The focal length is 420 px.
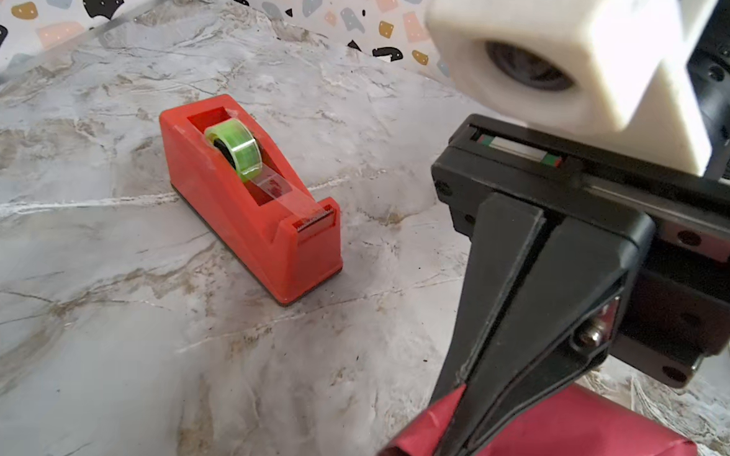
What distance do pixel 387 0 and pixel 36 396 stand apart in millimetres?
583

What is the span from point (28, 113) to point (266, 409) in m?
0.337

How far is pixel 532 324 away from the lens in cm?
10.9

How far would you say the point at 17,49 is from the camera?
18.62 inches

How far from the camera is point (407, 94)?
0.545 meters

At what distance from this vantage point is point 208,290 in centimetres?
30.6

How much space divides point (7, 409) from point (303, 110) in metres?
0.350

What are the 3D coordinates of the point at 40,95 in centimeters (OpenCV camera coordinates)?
(-29.6, -11.0, 41.9)

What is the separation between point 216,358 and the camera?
272 mm

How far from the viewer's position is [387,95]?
0.533 metres

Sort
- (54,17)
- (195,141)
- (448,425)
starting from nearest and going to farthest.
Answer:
(448,425)
(195,141)
(54,17)

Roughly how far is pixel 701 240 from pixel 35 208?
40.3 centimetres

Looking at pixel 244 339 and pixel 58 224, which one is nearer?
pixel 244 339

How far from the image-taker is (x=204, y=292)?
305mm

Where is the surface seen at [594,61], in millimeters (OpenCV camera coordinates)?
(37, -25, 67)

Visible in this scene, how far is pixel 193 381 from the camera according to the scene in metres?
0.261

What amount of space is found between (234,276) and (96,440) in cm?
12.7

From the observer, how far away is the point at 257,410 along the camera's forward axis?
254 mm

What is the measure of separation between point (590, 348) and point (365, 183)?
30.4cm

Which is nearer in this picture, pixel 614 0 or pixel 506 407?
pixel 614 0

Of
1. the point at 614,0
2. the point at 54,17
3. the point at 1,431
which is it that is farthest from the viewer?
the point at 54,17

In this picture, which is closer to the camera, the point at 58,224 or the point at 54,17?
the point at 58,224

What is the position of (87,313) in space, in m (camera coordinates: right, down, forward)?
(-0.180, 0.054, 0.280)
